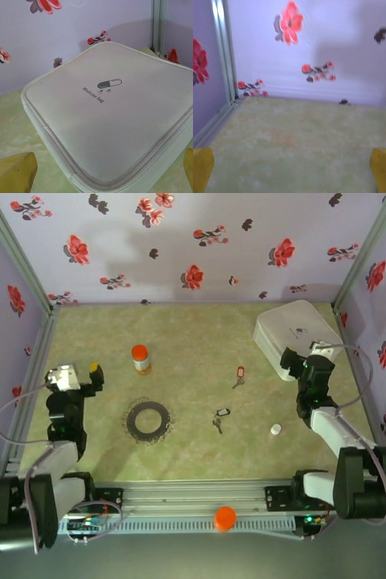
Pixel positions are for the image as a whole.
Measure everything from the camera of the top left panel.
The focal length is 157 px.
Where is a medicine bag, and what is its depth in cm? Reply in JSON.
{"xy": [113, 112], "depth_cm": 21.0}
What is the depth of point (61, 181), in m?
0.248
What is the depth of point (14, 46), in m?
0.403
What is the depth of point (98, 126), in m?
0.199
